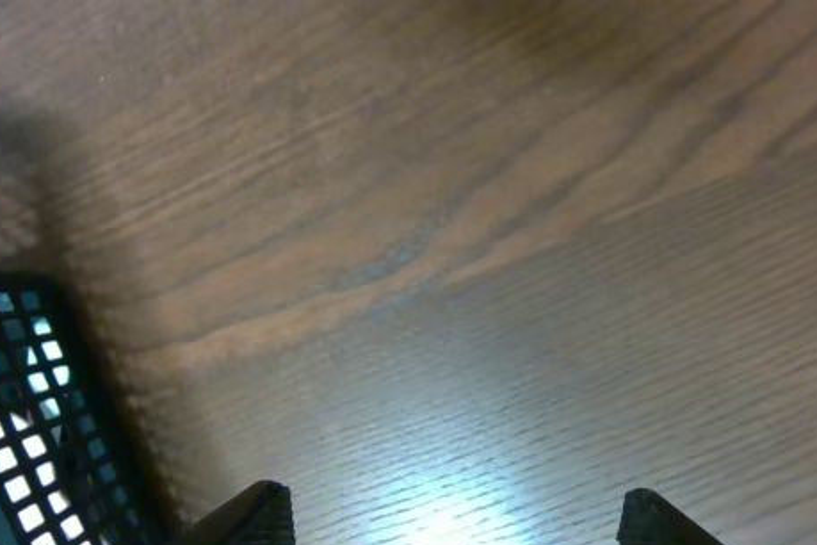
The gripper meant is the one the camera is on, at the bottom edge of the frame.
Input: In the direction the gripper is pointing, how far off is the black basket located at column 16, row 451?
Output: About 4.2 in along the axis.
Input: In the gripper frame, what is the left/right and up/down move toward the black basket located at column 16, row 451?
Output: Move the gripper 6.6 in left and 2.6 in down.
